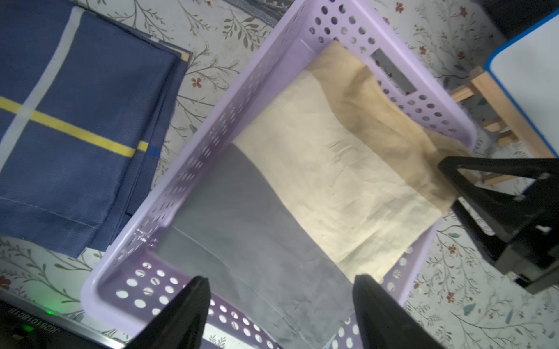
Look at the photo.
1. How much reach is still needed along the approach axis to get level with the shallow pale lilac basket at (x=131, y=269)?
A: 5.8 cm B: 10.9 cm
A
2. The gripper needs to line up with the shallow pale lilac basket at (x=131, y=269); what side-to-side move does that take?
A: left: 13.3 cm B: right: 13.3 cm
A
